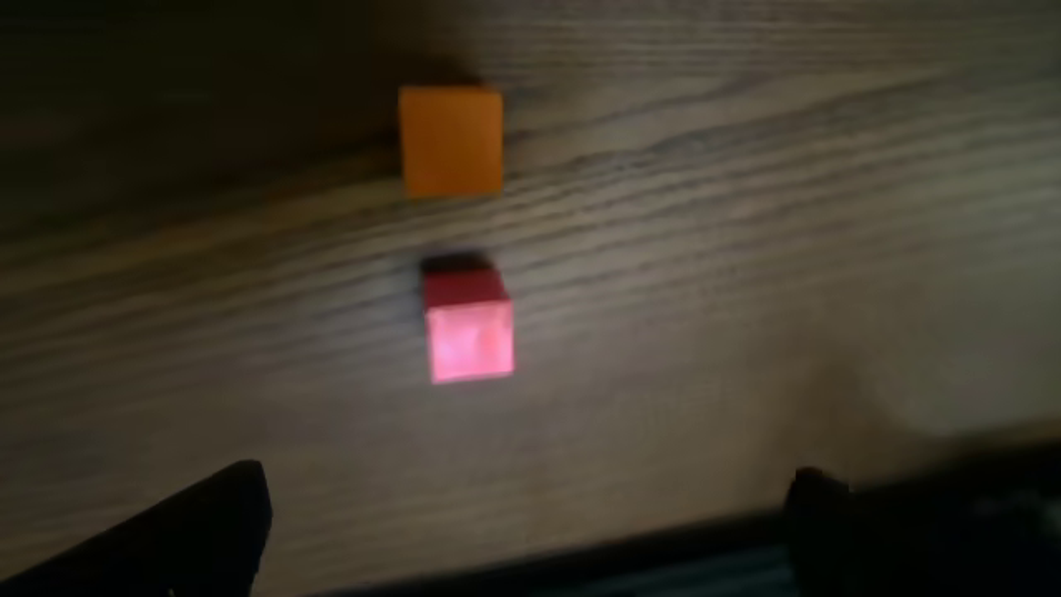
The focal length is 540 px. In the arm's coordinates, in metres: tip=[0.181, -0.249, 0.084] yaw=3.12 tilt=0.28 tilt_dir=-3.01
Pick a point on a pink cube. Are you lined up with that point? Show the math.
Pink cube: at (469, 339)
Spot straight below the gripper: (468, 326)
Gap right in the picture ≈ 0.000 m
Gap up in the picture ≈ -0.004 m
Picture right, in the arm's axes = (cos(yaw), sin(yaw)) = (cos(3.12), sin(3.12)) = (-1.000, 0.022)
Picture up, in the arm's axes = (-sin(yaw), cos(yaw)) = (-0.022, -1.000)
Move = gap right · picture right + gap up · picture up = 0.000 · (-1.000, 0.022) + (-0.004) · (-0.022, -1.000) = (0.000, 0.004) m
New position = tip + move = (0.181, -0.249) + (0.000, 0.004) = (0.181, -0.245) m
Distance to move = √(0.000² + 0.004²) = 0.004 m
Lined up (within 0.02 m)? 0.004 < 0.02, so yes
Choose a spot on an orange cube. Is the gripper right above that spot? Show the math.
Orange cube: at (448, 140)
Spot straight below the gripper: (468, 326)
Gap right in the picture ≈ -0.003 m
Gap up in the picture ≈ 0.054 m
Picture right, in the arm's axes = (cos(yaw), sin(yaw)) = (cos(3.12), sin(3.12)) = (-1.000, 0.022)
Picture up, in the arm's axes = (-sin(yaw), cos(yaw)) = (-0.022, -1.000)
Move = gap right · picture right + gap up · picture up = -0.003 · (-1.000, 0.022) + 0.054 · (-0.022, -1.000) = (0.002, -0.054) m
New position = tip + move = (0.181, -0.249) + (0.002, -0.054) = (0.183, -0.303) m
Distance to move = √(0.002² + (-0.054)²) = 0.054 m
Lined up (within 0.02 m)? 0.054 ≥ 0.02, so no
